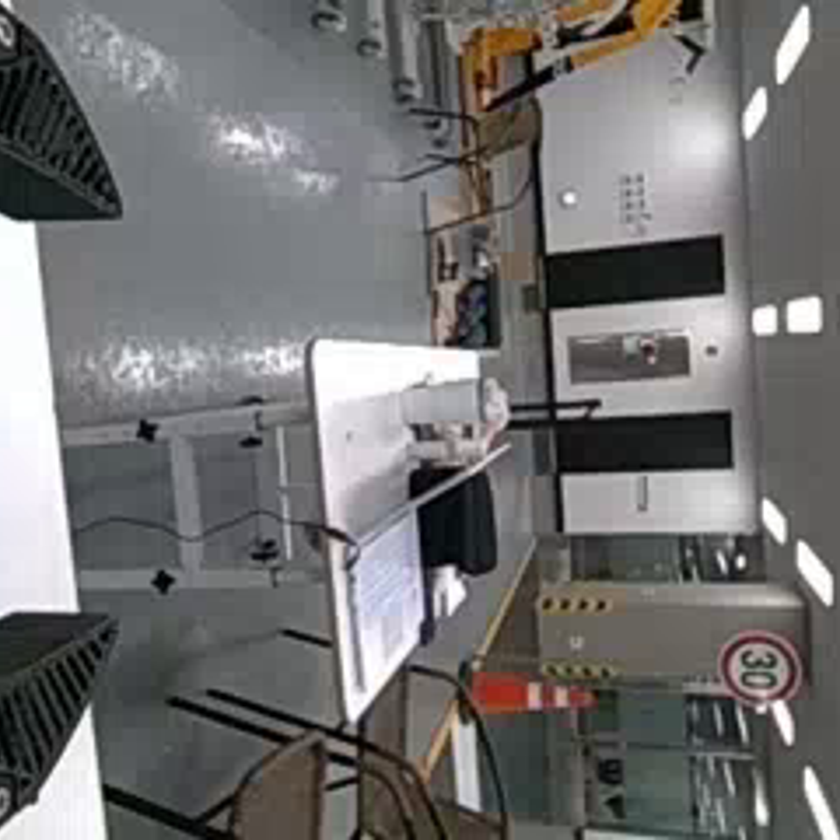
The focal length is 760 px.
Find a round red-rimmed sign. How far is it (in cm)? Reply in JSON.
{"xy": [761, 666], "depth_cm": 447.9}
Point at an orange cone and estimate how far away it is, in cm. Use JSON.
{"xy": [509, 694], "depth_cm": 473.2}
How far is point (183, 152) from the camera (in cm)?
215.1
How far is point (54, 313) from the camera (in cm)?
164.2
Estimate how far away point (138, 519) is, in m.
1.801
